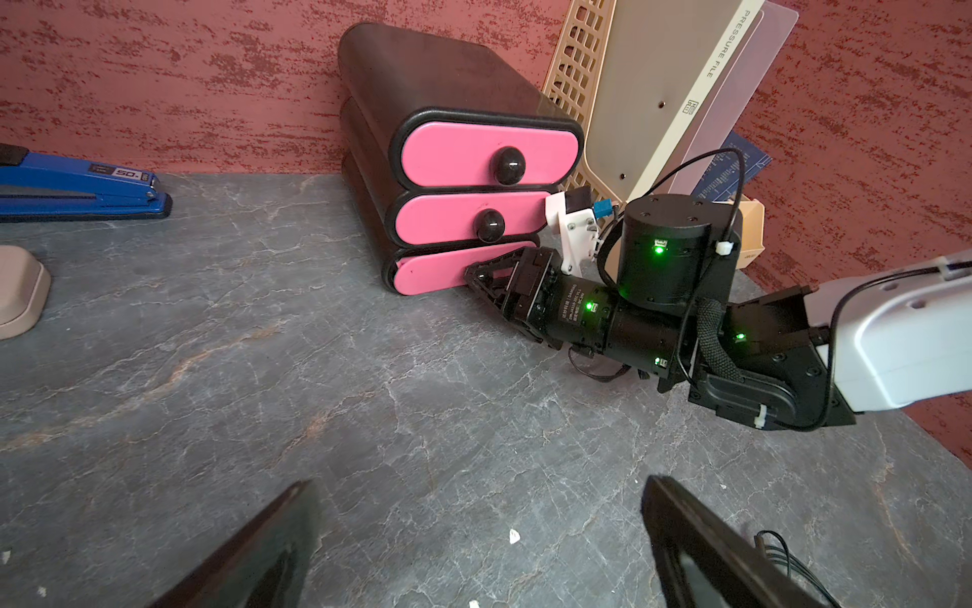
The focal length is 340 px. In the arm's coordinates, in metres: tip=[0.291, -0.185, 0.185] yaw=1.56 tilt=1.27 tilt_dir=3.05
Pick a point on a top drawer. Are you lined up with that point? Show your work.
Top drawer: at (447, 104)
Going straight down, the gripper lands at: (410, 594)
Error right in the picture: about -0.031 m (measured in the arm's xy plane; from this camera angle, the point appears right of the landing spot)
Error up in the picture: about 0.249 m
Picture right, in the arm's axes = (cos(yaw), sin(yaw)) = (cos(1.56), sin(1.56)) = (0.011, 1.000)
Picture up, in the arm's axes = (-sin(yaw), cos(yaw)) = (-1.000, 0.011)
Move = error right * picture right + error up * picture up = -0.031 * (0.011, 1.000) + 0.249 * (-1.000, 0.011) = (-0.249, -0.028) m
Goal = tip + move = (0.291, -0.185) + (-0.249, -0.028) = (0.042, -0.213) m
Length of the move = sqrt((-0.249)^2 + (-0.028)^2) = 0.251 m
Lined up (within 0.02 m)? 0.251 >= 0.02, so no
